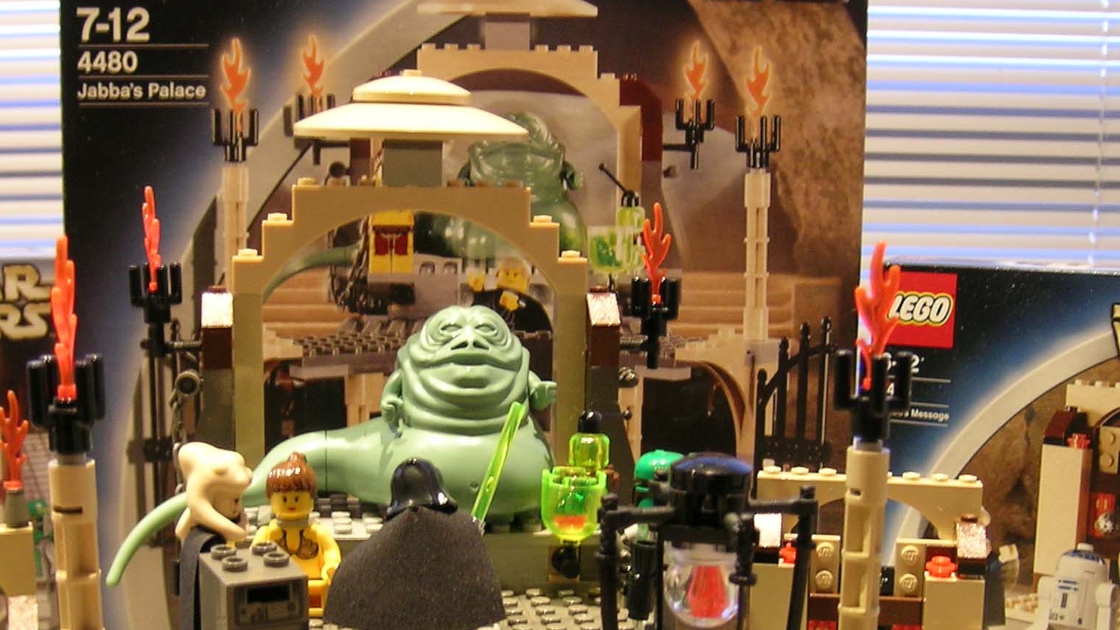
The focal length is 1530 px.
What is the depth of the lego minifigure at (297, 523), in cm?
36.4
